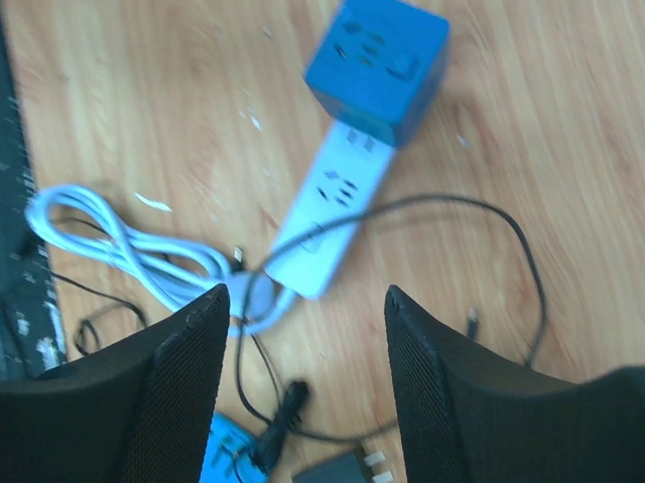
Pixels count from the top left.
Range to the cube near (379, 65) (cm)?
Approx. 22.1 cm.

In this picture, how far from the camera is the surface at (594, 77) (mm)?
Approx. 276 mm.

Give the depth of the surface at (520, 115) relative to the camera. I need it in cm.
Approx. 28.6 cm.

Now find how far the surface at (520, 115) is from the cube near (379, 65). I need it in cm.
Approx. 12.1 cm.

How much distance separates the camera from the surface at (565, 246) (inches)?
Approx. 11.0 in.

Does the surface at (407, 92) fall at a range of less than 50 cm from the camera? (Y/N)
Y.

